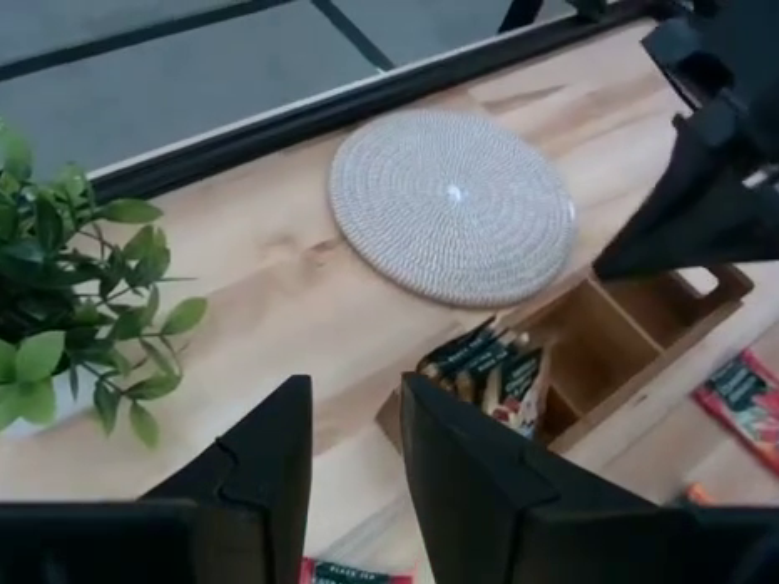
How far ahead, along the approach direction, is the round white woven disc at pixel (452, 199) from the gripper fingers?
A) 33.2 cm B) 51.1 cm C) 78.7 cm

A) 33.2 cm

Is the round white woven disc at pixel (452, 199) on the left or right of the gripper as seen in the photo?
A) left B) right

B) right

